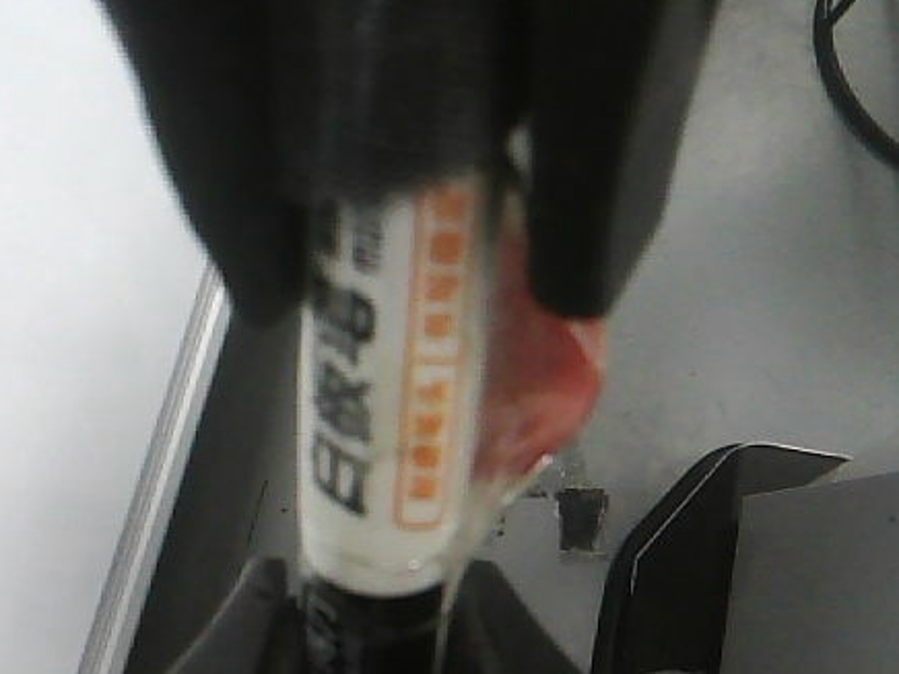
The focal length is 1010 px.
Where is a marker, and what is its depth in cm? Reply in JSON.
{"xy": [401, 283], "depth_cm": 6.8}
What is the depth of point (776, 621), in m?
0.693
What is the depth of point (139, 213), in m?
0.381
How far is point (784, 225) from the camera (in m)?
1.087
